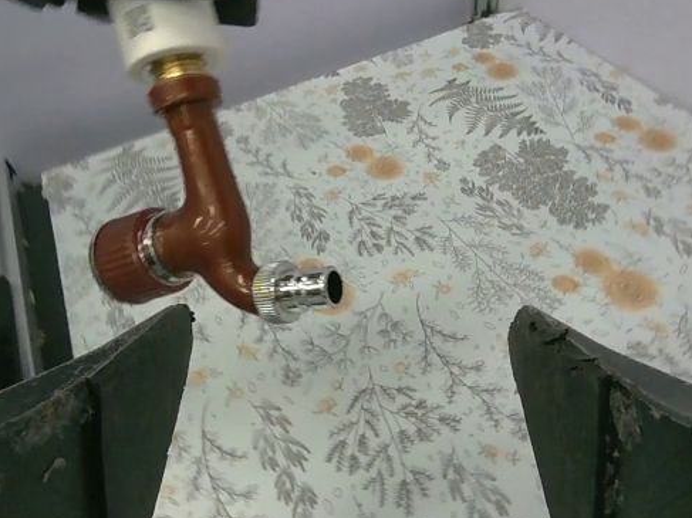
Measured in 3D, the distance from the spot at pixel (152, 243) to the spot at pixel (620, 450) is 7.0 inches.
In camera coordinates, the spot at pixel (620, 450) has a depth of 3.5 inches.
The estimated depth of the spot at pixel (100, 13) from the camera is 9.2 inches.
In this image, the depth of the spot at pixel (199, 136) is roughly 8.2 inches.
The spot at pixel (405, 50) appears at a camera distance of 30.7 inches.
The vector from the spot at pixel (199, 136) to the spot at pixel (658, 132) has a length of 22.8 inches.
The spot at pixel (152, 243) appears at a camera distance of 8.5 inches.
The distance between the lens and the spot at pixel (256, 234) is 22.7 inches.
